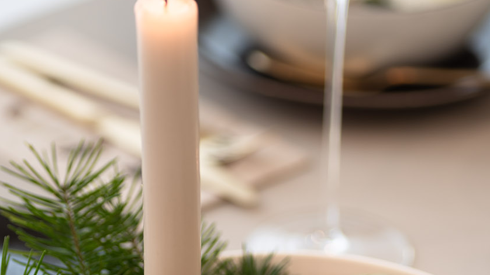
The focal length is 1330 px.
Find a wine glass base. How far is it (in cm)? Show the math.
Location: (333, 243)
Edge pixels: (252, 232), (411, 244)
Span in the image = sqrt((411 - 252)^2 + (244 - 232)^2) = 159 px
Physical span: about 8.2 cm
Distance from the camera = focal length * physical span / span in the image = 1330 * 8.2 / 159 = 68.6 cm
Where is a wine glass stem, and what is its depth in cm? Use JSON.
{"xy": [334, 105], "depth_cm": 69.7}
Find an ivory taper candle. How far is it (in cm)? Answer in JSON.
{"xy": [169, 170], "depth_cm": 44.2}
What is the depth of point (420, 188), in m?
0.73
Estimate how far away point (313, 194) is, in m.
0.73
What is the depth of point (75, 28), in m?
0.89
